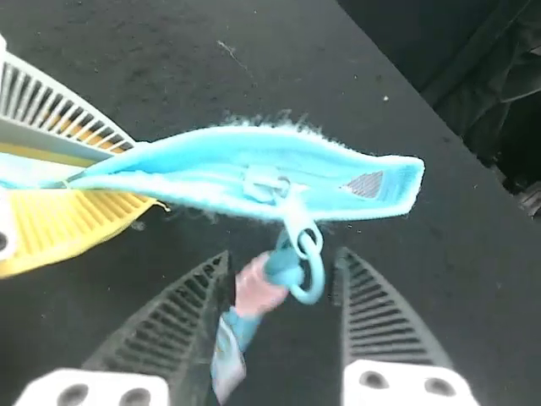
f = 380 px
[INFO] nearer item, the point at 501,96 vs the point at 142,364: the point at 142,364
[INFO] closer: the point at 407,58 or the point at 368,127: the point at 368,127
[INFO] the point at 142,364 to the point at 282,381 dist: 20.1 centimetres
